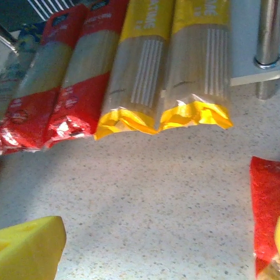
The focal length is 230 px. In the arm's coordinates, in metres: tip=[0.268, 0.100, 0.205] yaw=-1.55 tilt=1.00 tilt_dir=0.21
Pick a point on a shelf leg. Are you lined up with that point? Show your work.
Shelf leg: at (268, 35)
Spot straight below the gripper: (219, 255)
Gap right in the image ≈ 0.086 m
Gap up in the image ≈ 0.196 m
Image right, in the arm's axes = (cos(yaw), sin(yaw)) = (cos(-1.55), sin(-1.55)) = (0.021, -1.000)
Image up, in the arm's axes = (-sin(yaw), cos(yaw)) = (1.000, 0.021)
Move = gap right × image right + gap up × image up = 0.086 × (0.021, -1.000) + 0.196 × (1.000, 0.021) = (0.198, -0.082) m
New position = tip + move = (0.268, 0.100) + (0.198, -0.082) = (0.466, 0.018) m
Length of the move = √(0.198² + (-0.082)²) = 0.214 m
Lined up (within 0.02 m)? 0.214 ≥ 0.02, so no
